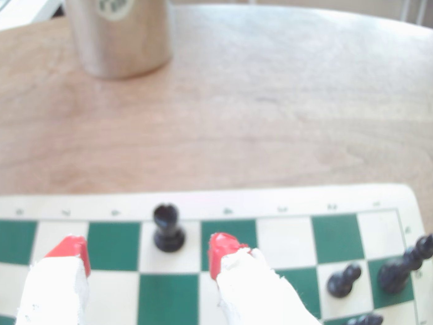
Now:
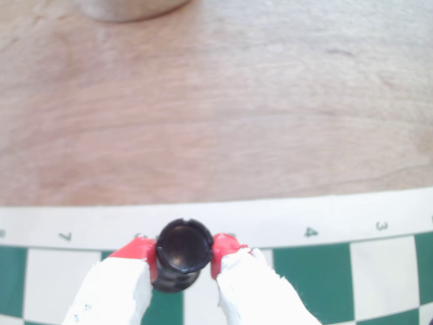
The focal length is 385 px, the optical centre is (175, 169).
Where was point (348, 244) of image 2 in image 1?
[254, 219]
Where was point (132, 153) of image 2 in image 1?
[114, 164]
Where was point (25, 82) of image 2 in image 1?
[42, 117]
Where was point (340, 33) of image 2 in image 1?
[270, 86]
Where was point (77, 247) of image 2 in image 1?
[74, 219]
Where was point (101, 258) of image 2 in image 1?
[89, 225]
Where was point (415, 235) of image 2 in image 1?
[311, 216]
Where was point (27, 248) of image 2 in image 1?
[38, 221]
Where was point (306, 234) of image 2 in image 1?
[224, 212]
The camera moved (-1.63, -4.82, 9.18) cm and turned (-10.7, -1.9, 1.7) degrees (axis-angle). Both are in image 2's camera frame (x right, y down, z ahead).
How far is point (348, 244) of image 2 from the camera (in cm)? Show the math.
Match in image 1: (254, 219)
Lens distortion: too large to triangulate
Depth: about 15.3 cm
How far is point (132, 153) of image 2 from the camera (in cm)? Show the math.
Match in image 1: (114, 164)
Lens distortion: small
Without the rotation = (114, 164) rotated by (10.7, 1.9, -1.7) degrees = (125, 93)
Disparity in y = 93 - 153 = -60 px
Pixels from centre = 93 - 169 = -76 px
Depth = (focal length * move down - pixels from centre * move ahead) / disparity = (385 * (-4.82) - (-76) * 9.18) / (-60) = (-1855.7 - (-697.68)) / (-60) = -1158.02 / (-60) = 19.3 cm
